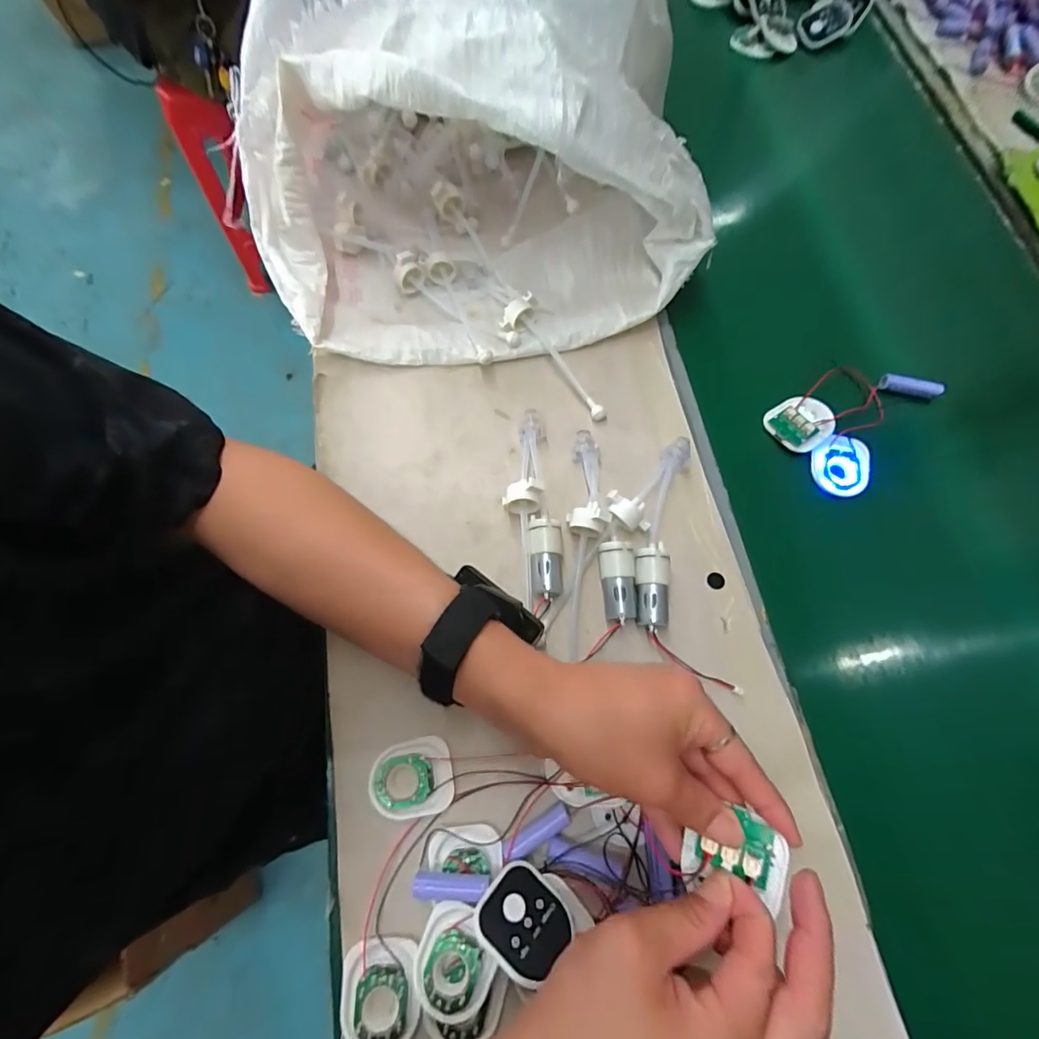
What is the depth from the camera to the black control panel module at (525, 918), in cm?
28.6
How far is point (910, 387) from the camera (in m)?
0.43
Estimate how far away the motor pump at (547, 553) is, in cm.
37.6
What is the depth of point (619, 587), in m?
0.35
